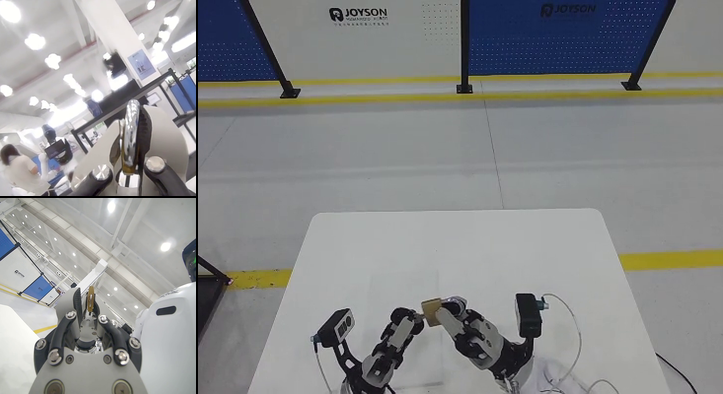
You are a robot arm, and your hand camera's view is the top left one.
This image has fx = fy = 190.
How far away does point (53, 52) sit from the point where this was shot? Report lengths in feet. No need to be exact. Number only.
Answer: 19
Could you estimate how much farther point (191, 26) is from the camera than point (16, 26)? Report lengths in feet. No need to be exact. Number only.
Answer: 6
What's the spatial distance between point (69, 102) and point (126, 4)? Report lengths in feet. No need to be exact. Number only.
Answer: 12
